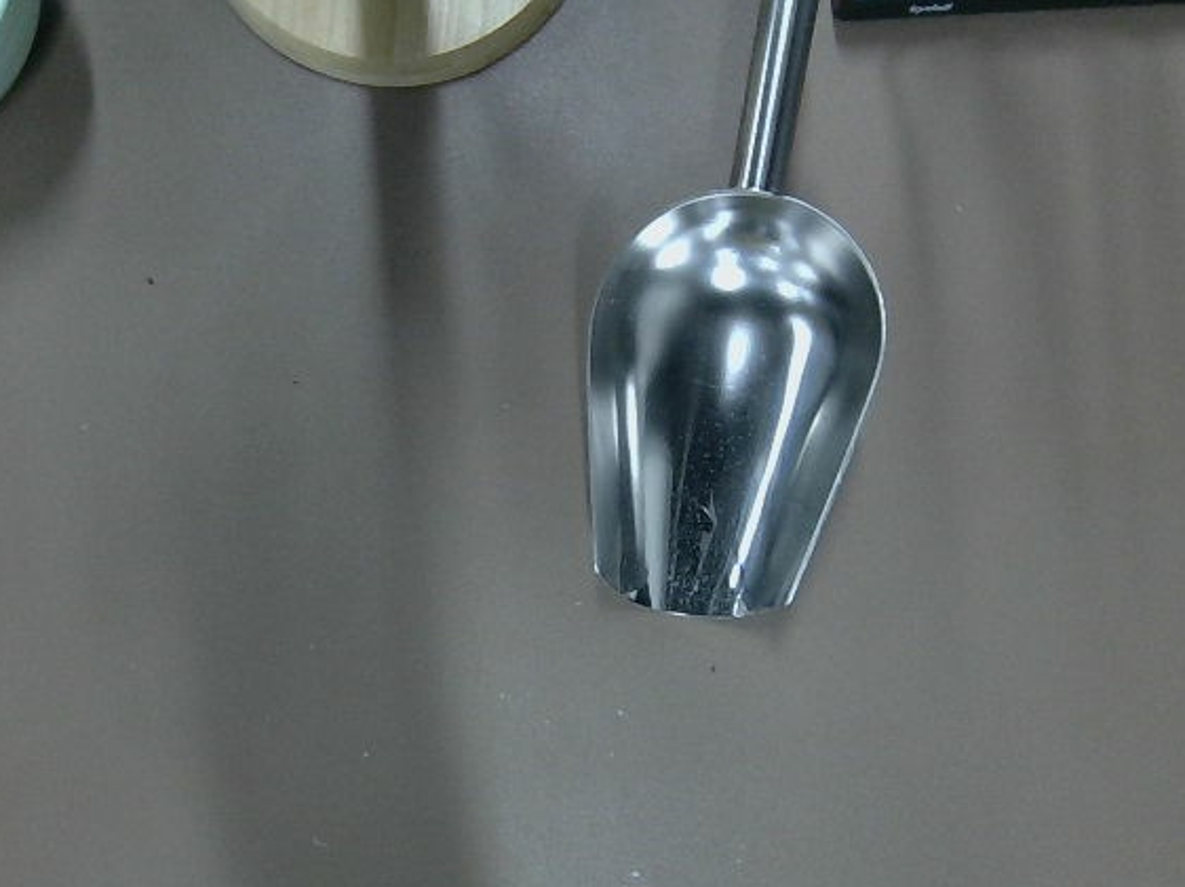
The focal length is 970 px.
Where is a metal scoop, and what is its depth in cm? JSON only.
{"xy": [739, 323], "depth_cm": 32.8}
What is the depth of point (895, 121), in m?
0.363
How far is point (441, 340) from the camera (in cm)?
36.0
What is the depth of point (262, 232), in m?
0.360
